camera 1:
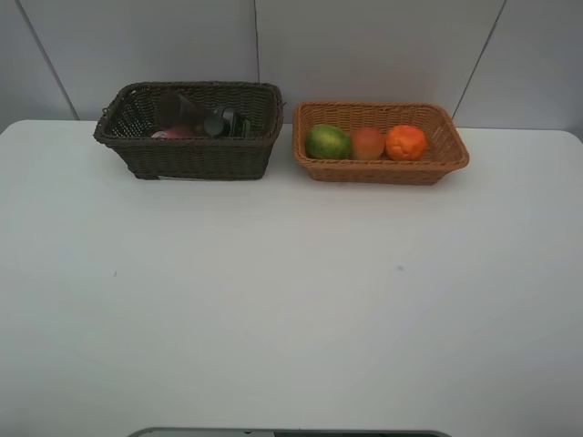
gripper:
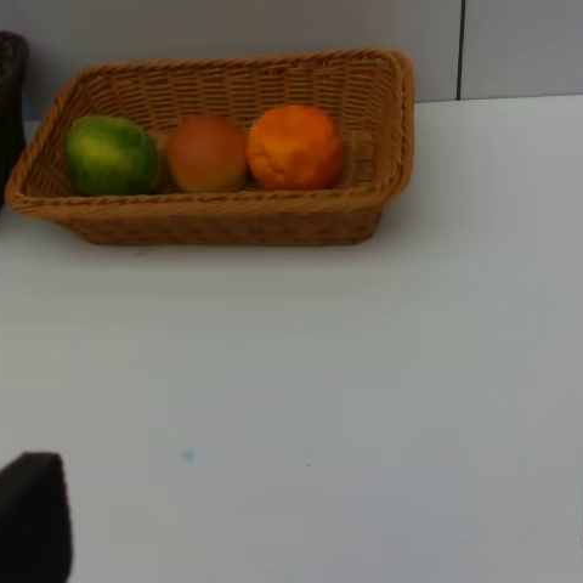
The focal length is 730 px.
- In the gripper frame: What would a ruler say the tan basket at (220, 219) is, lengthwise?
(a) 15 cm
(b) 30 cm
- (b)
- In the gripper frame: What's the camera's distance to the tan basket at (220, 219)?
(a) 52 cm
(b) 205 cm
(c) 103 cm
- (a)
